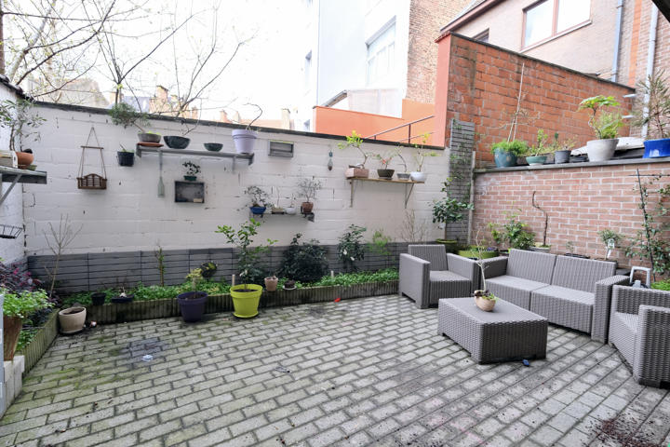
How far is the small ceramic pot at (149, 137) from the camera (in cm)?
352.1
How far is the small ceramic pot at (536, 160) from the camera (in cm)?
481.7
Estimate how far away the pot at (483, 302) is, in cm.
302.9
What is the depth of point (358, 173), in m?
4.476
